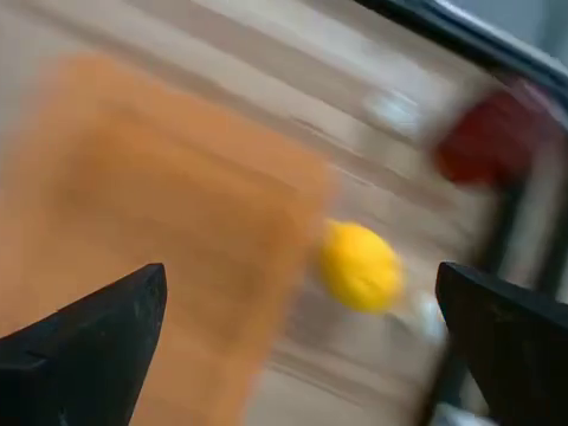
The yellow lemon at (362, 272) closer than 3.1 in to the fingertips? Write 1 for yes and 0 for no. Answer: 0
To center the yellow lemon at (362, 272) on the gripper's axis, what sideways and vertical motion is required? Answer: right by 2.0 in, down by 3.0 in
